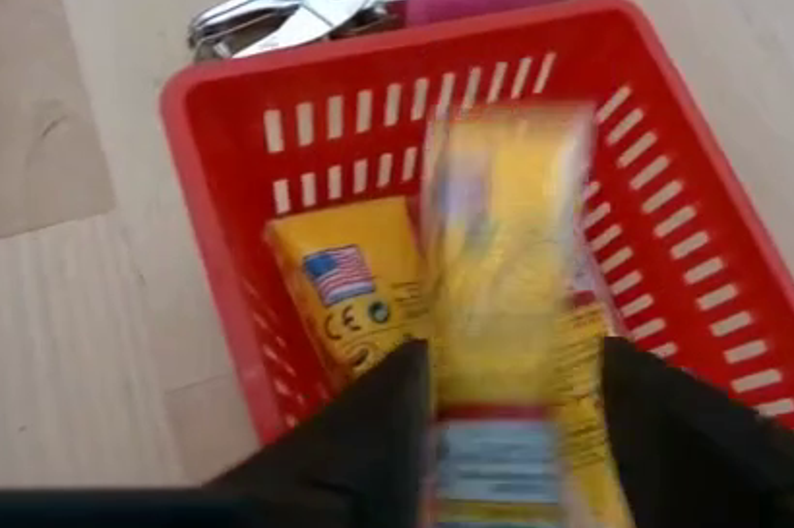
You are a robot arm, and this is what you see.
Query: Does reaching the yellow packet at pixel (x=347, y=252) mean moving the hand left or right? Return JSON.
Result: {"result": "left"}
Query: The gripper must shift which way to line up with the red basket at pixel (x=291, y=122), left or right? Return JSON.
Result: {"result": "left"}
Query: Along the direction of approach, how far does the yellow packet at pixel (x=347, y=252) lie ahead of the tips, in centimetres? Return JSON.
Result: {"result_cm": 4.3}
